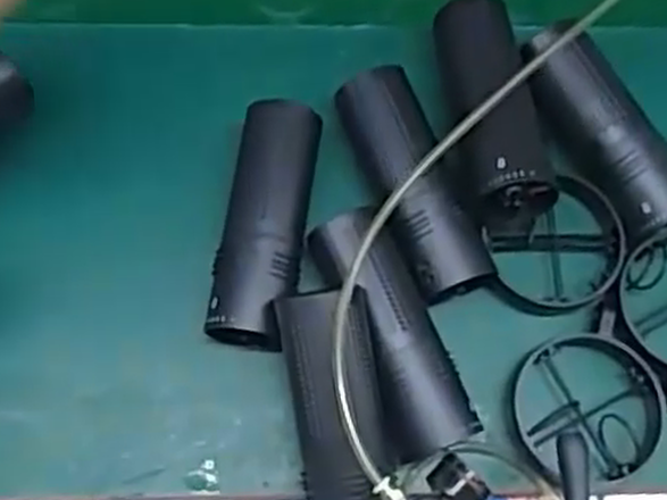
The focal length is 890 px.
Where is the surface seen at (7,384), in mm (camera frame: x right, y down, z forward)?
(-228, 94, 615)

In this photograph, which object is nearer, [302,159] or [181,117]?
[302,159]

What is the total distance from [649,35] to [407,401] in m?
0.367

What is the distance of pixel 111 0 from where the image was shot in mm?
740

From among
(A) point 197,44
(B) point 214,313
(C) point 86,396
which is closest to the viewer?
(B) point 214,313

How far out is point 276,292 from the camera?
0.569 meters

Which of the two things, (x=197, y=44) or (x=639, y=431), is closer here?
(x=639, y=431)

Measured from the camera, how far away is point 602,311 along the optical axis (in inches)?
24.09

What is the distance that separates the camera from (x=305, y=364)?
54.1 cm

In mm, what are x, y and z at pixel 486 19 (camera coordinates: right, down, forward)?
(112, -169, 658)

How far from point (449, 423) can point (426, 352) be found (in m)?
0.046

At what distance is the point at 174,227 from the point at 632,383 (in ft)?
1.131

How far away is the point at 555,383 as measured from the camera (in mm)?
608

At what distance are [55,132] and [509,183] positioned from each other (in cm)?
33.6

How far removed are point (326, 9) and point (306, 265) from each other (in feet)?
0.782

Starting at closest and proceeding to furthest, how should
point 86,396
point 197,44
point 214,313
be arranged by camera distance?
point 214,313 → point 86,396 → point 197,44

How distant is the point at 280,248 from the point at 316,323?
0.067 m

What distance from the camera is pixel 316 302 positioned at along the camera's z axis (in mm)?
529

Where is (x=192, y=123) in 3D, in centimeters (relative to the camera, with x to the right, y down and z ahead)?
(-10.8, -9.7, 67.8)

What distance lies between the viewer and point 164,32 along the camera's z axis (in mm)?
675

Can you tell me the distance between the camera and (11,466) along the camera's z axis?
0.569m

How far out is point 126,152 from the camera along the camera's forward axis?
0.671 meters

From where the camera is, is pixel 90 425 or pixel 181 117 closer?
pixel 90 425
